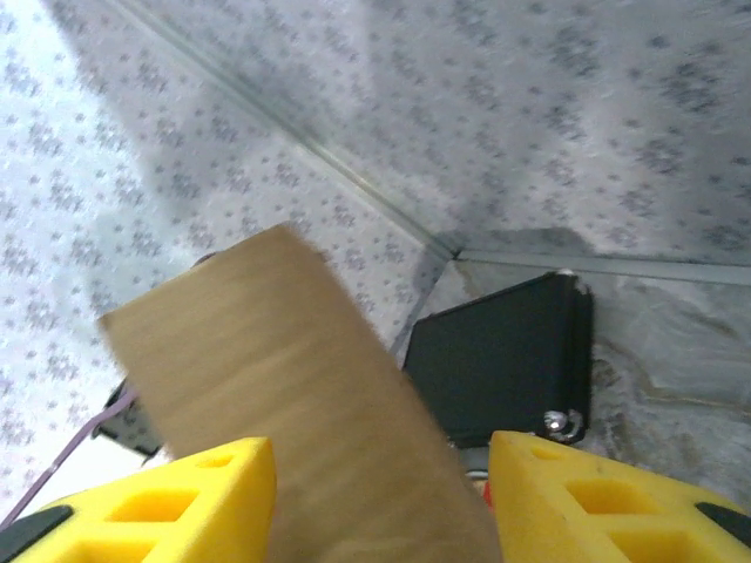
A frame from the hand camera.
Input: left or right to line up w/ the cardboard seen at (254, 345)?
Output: left
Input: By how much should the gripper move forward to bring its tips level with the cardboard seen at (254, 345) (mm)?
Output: around 43 mm
